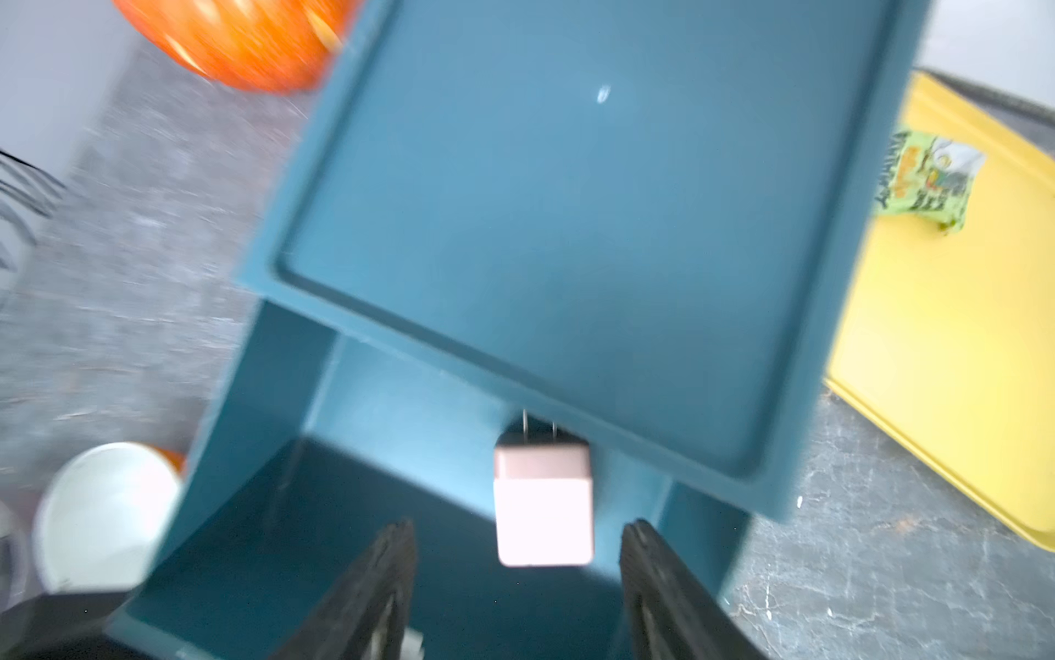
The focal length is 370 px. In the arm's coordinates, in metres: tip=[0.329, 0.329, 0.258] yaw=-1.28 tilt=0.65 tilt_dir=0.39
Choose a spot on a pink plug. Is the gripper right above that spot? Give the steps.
Pink plug: at (543, 515)
Going straight down, the gripper lands at: (528, 491)
Gap right in the image ≈ 0.006 m
Gap up in the image ≈ -0.008 m
Image right, in the arm's axes = (cos(yaw), sin(yaw)) = (cos(-1.28), sin(-1.28)) = (0.287, -0.958)
Image up, in the arm's axes = (-sin(yaw), cos(yaw)) = (0.958, 0.287)
Move = gap right × image right + gap up × image up = 0.006 × (0.287, -0.958) + (-0.008) × (0.958, 0.287) = (-0.006, -0.008) m
Goal = tip + move = (0.329, 0.329) + (-0.006, -0.008) = (0.323, 0.321) m
Distance to move = √((-0.006)² + (-0.008)²) = 0.010 m
Lined up (within 0.02 m)? 0.010 < 0.02, so yes
